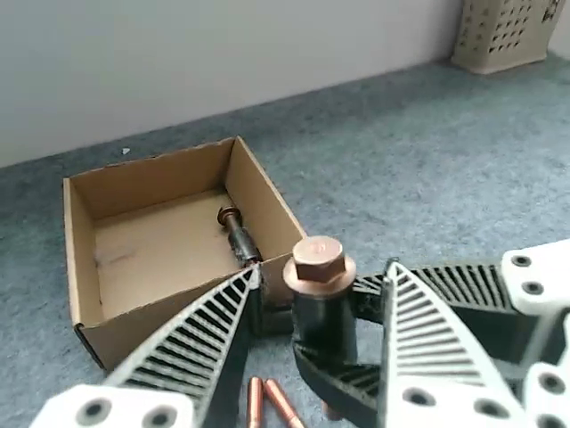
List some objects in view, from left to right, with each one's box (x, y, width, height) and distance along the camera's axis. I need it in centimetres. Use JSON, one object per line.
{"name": "brown cardboard box", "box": [64, 137, 241, 233], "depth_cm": 34.4}
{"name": "copper rod", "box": [247, 377, 17, 51], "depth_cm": 24.4}
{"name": "copper rod", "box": [265, 379, 40, 49], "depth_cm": 24.2}
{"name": "beige plastic basket", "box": [452, 0, 114, 74], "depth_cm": 54.8}

